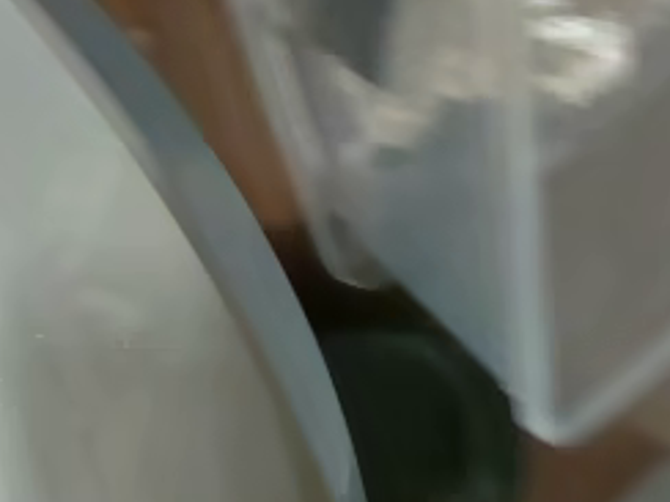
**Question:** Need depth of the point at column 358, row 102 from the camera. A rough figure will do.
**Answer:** 10 in.

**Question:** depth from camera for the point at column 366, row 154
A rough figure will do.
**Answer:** Around 11 in.

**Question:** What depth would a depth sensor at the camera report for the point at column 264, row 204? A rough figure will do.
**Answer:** Looks like 11 in.

